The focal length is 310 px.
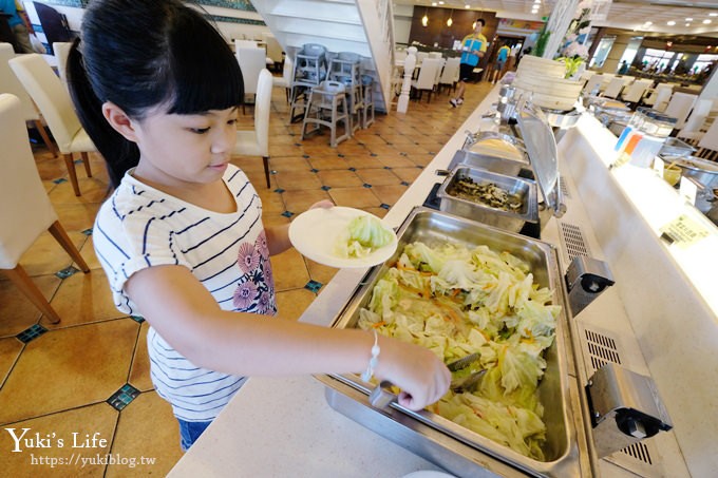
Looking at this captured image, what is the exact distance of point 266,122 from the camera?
3104 mm

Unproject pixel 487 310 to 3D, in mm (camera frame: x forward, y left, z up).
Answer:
(943, -388, -217)

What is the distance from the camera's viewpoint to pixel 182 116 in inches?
23.0

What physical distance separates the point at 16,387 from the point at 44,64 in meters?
2.72

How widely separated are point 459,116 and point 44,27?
33.3 feet

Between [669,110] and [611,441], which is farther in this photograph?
[669,110]

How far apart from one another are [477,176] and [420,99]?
8423mm

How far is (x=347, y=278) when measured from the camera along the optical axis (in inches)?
46.0

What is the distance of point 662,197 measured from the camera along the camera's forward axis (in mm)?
1235

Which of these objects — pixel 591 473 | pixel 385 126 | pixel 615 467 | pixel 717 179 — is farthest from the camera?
pixel 385 126

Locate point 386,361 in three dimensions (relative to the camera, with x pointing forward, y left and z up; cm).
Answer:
(52, -5, -21)

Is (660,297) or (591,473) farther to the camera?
(660,297)

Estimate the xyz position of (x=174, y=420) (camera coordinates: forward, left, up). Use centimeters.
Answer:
(151, 90, -88)

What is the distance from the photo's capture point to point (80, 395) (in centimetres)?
157

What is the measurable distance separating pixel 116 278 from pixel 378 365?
49 centimetres

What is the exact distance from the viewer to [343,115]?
506 centimetres

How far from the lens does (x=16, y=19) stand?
411 cm

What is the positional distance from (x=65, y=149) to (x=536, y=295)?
375cm

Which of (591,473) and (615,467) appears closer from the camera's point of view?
(591,473)

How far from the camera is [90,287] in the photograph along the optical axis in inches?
83.8

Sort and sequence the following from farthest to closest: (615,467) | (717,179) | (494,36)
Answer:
(494,36) > (717,179) > (615,467)

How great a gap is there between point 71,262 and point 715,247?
11.3 feet

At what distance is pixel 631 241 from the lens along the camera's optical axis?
1.27 m
